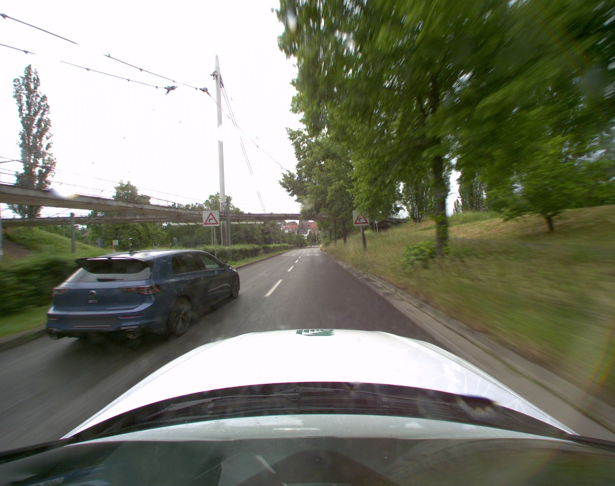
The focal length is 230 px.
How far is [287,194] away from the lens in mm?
21722

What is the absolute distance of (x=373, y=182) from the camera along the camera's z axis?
8.48 metres

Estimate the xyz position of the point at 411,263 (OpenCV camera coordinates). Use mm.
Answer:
(2698, 589, 6253)

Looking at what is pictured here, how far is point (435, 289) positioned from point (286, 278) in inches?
252

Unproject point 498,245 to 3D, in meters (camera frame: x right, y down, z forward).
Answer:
(6.22, 0.11, 7.67)

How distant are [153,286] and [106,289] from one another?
0.62 metres

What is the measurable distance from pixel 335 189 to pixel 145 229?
171 ft

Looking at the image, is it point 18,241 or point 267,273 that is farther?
point 18,241

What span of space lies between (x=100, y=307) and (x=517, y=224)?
19.4 metres

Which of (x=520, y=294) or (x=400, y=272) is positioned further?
(x=400, y=272)

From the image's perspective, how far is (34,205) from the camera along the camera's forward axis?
1314cm

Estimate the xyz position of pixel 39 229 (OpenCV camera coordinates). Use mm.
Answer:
(-45058, -1941, 37992)

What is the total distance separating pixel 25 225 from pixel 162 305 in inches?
1804

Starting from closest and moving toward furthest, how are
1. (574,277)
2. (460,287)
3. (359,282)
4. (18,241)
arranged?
(574,277) < (460,287) < (359,282) < (18,241)

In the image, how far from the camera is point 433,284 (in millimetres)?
4366

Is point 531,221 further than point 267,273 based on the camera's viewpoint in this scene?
Yes

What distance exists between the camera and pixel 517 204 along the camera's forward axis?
37.8 ft

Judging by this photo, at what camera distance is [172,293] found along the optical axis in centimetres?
368

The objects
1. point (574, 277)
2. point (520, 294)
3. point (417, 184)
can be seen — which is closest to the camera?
point (520, 294)

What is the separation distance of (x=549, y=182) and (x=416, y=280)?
374 inches

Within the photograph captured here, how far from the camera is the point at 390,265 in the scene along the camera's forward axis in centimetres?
730

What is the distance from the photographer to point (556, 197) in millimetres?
10116

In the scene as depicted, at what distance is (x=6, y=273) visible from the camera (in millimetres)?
5110
